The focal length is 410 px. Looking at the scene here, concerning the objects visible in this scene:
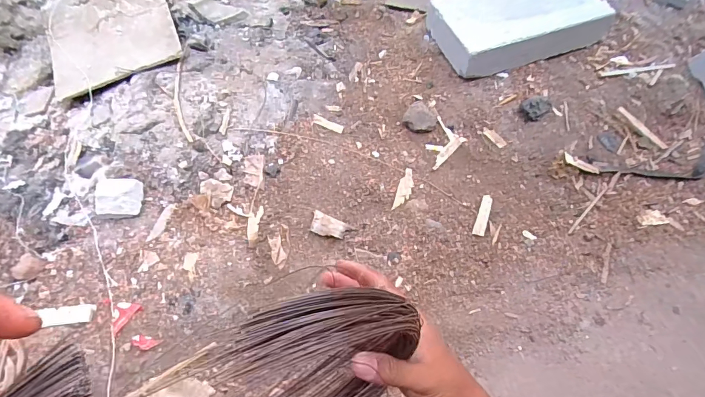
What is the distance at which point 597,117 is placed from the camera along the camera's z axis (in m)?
0.77

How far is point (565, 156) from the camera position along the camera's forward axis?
0.74 metres

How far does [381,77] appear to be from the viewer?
0.84 metres

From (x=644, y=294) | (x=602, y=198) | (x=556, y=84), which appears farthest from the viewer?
(x=556, y=84)

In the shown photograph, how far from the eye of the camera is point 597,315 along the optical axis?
0.63 meters

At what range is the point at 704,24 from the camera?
0.84 meters

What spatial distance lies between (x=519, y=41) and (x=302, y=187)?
0.49m

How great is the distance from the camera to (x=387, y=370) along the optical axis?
319 millimetres

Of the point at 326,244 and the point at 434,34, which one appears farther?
the point at 434,34

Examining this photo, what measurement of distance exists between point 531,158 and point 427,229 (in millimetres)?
238

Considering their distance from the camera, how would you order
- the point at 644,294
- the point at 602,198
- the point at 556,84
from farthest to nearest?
the point at 556,84, the point at 602,198, the point at 644,294

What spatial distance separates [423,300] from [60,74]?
2.862ft

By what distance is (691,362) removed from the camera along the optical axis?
1.888 feet

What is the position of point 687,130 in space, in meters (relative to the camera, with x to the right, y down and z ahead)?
(0.628, -0.128, 0.769)

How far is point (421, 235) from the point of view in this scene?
0.71 metres

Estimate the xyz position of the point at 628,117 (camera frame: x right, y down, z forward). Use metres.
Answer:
(0.514, -0.151, 0.764)

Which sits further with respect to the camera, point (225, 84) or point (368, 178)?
point (225, 84)

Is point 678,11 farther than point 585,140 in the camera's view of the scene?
Yes

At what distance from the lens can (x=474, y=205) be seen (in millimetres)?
727

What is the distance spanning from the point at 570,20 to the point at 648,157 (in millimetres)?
291

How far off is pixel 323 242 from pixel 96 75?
598 mm

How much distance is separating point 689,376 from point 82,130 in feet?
3.62

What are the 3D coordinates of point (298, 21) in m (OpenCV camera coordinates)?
(-0.122, -0.398, 0.923)
